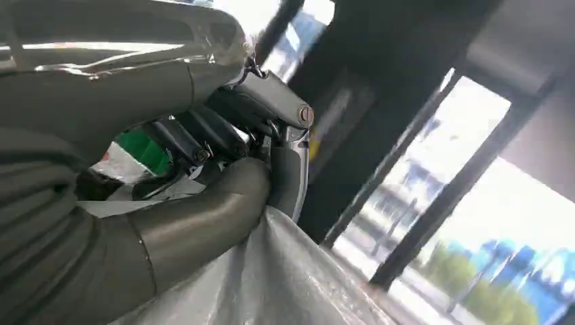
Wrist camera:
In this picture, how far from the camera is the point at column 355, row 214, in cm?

27.5 centimeters

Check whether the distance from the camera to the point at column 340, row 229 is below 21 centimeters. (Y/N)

N

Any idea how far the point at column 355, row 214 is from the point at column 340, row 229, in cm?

2.0 centimeters

